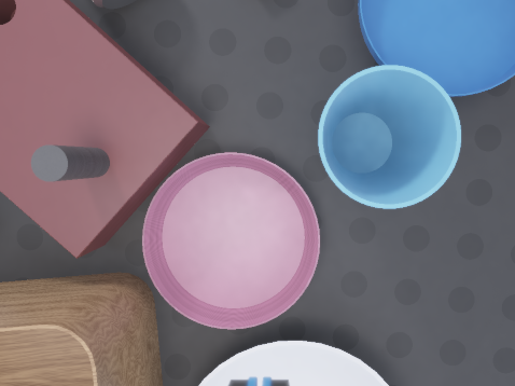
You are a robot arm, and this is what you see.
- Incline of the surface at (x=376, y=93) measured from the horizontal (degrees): 82
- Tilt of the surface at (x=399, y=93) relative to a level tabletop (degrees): 82
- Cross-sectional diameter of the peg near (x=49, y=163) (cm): 1.9
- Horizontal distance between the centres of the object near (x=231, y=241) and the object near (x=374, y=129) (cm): 11.7
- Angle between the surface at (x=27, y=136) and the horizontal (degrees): 0
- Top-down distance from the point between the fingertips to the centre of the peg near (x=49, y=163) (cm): 12.5
